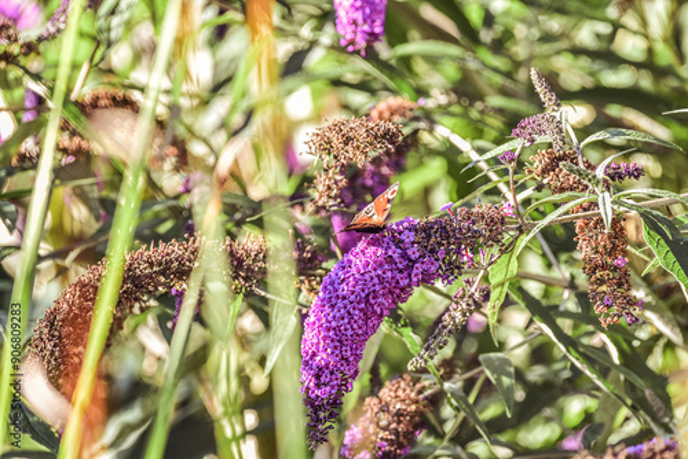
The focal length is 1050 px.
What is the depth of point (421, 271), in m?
0.54
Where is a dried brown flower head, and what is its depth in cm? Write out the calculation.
Position in the image: (134, 296)
Edges: (29, 348), (260, 238)
Span in pixels = √((260 − 29)² + (348 − 238)²) = 256 px
True span ≈ 13.9 cm
Depth = focal length × true span ÷ span in pixels = 1050 × 13.9 ÷ 256 = 57.0 cm
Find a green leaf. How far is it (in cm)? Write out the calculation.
Position in the image: (500, 285)
Edges: (493, 340), (511, 250)
Span in pixels = √((511 − 493)² + (340 − 250)²) = 92 px
True span ≈ 4.9 cm
Depth = focal length × true span ÷ span in pixels = 1050 × 4.9 ÷ 92 = 55.9 cm
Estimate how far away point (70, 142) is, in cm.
80.0
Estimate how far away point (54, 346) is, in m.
0.55
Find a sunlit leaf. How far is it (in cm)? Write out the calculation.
Position in the image: (628, 136)
Edges: (581, 142), (683, 150)
Span in pixels = √((683 − 581)² + (150 − 142)²) = 102 px
True span ≈ 5.3 cm
Depth = focal length × true span ÷ span in pixels = 1050 × 5.3 ÷ 102 = 54.6 cm
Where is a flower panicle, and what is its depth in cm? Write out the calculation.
Position in the image: (593, 241)
Edges: (552, 150), (630, 323)
Span in pixels = √((630 − 552)² + (323 − 150)²) = 190 px
True span ≈ 9.5 cm
Depth = focal length × true span ÷ span in pixels = 1050 × 9.5 ÷ 190 = 52.5 cm
